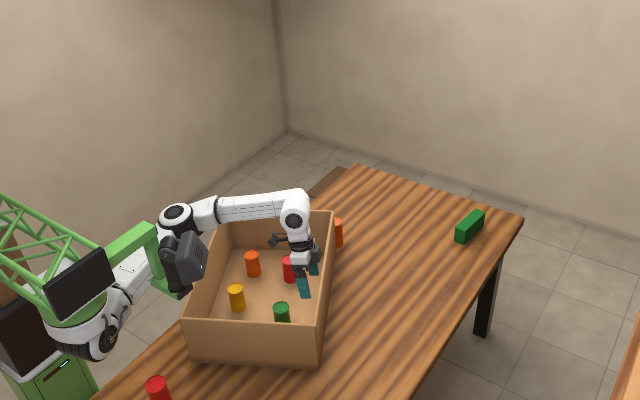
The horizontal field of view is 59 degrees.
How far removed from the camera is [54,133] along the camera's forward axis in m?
2.91

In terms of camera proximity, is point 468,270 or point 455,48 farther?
point 455,48

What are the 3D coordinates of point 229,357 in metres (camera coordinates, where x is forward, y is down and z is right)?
(1.880, 0.520, -0.299)

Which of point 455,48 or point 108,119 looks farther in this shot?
point 455,48

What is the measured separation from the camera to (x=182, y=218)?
59.60 inches

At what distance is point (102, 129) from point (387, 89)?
182.0 centimetres

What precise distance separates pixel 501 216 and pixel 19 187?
7.596 ft

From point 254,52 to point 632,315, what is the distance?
2.82 metres

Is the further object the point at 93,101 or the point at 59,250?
the point at 93,101

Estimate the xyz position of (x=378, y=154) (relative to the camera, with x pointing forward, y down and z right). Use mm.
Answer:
(4170, -333, 428)

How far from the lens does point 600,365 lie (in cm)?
267.1

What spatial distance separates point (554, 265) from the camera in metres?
3.21

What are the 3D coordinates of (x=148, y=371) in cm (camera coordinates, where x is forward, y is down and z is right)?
(190.5, 57.3, -57.3)

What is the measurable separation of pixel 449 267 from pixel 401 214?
0.37m

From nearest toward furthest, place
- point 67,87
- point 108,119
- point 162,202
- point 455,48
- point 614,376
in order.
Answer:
point 614,376 → point 67,87 → point 108,119 → point 455,48 → point 162,202

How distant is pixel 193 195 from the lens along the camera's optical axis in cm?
391.8

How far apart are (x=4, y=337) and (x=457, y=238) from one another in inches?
64.08

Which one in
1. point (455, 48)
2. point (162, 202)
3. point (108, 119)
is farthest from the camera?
point (162, 202)

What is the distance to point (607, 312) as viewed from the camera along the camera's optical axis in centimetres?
292.3

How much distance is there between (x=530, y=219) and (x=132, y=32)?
8.491 feet

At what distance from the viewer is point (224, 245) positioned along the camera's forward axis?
2.24m

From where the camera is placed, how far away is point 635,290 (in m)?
3.03

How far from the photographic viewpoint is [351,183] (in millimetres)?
2713
